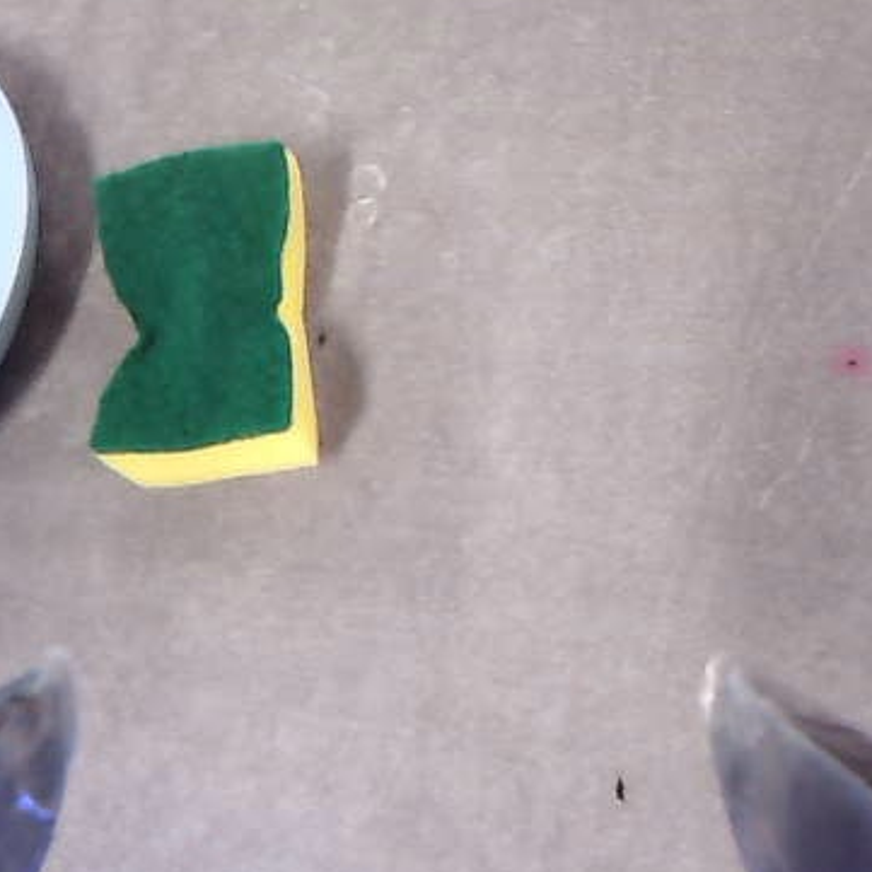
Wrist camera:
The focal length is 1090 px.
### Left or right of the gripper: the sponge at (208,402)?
The sponge at (208,402) lies to the gripper's left.

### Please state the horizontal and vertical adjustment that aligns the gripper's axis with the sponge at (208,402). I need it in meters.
In the end effector's frame, pointing the fingers straight at the sponge at (208,402) calls for a shift of 0.054 meters left and 0.022 meters down.

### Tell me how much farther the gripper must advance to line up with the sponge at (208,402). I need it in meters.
The forward distance from the fingertips along the approach axis to the sponge at (208,402) is 0.188 meters.

